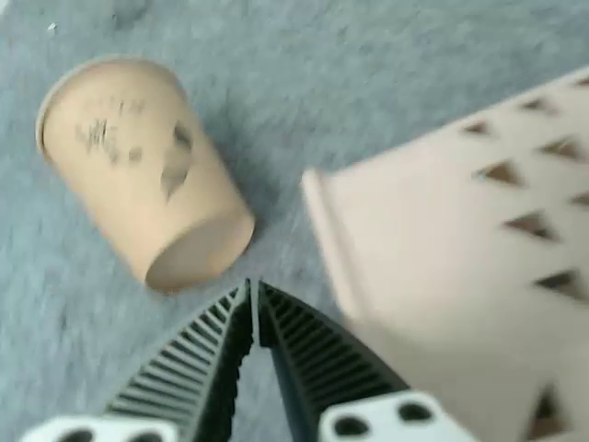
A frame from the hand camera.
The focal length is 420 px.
Is it the case that the spot at [160, 383] lies farther from the camera than the spot at [309, 255]?
Answer:
no
From the camera, how far is the spot at [201, 354]? Tell me briefly.
Answer:
It's roughly 9.1 centimeters from the lens.
Depth to the spot at [295, 326], please. Tell me briefly.
Answer:
I'd say 10.1 centimeters.
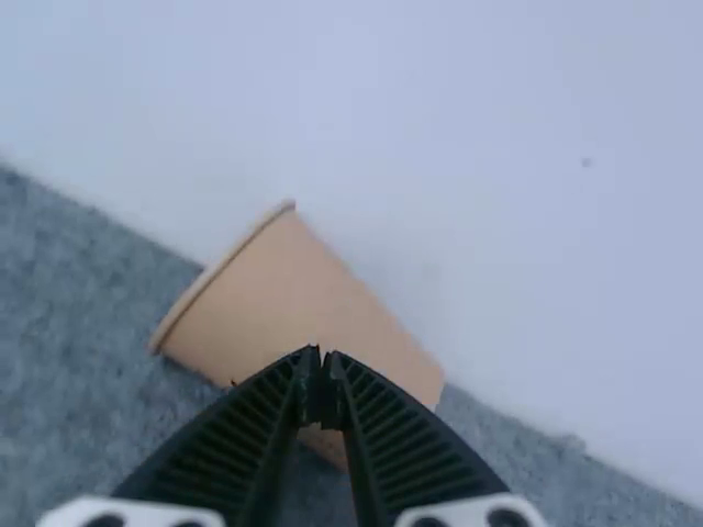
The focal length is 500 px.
Is it the case that the white wall at pixel [441, 110] lies farther from the camera than the spot at [456, 322]?
Answer:
no
From the camera, how far is the spot at [486, 189]? Tell me briefly.
Answer:
It's roughly 22.5 centimeters from the lens.
Depth to the spot at [51, 137], please. Tell me briefly.
Answer:
I'd say 21.8 centimeters.
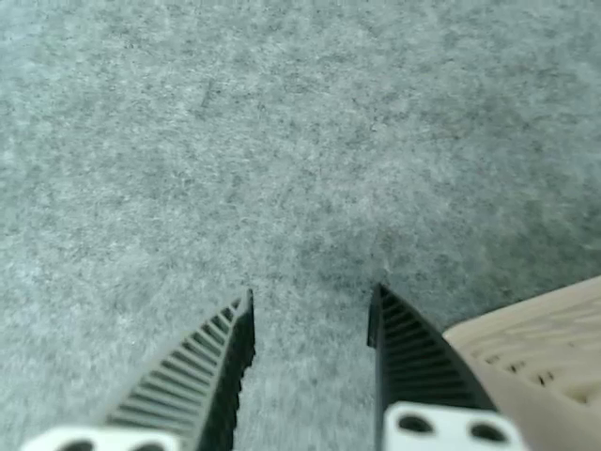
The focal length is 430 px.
Is it the case that the spot at [204, 398] lies farther from the camera than the spot at [172, 329]?
Answer:
no
From the camera, how far is the spot at [400, 311]? Tell me briefly.
Answer:
It's roughly 11.3 centimeters from the lens.
Depth to the spot at [261, 278], please. Tell me briefly.
Answer:
I'd say 16.8 centimeters.
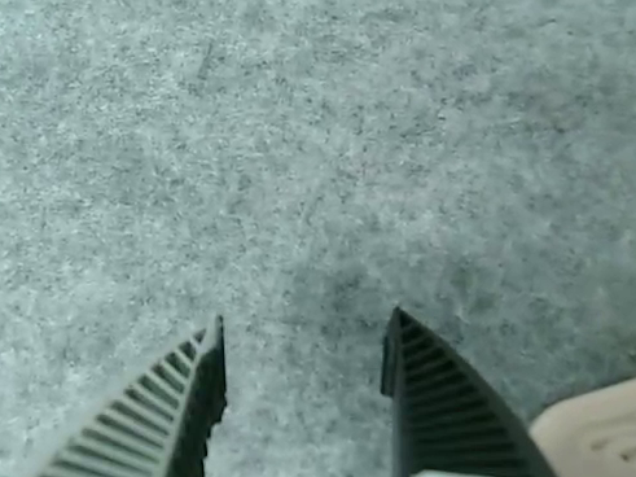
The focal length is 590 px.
From the camera, how far is the grey carpet at pixel [263, 112]? Tell me briefly.
Answer:
It's roughly 16.7 centimeters from the lens.
Depth to the spot at [549, 281], please. Tell me briefly.
Answer:
I'd say 16.9 centimeters.
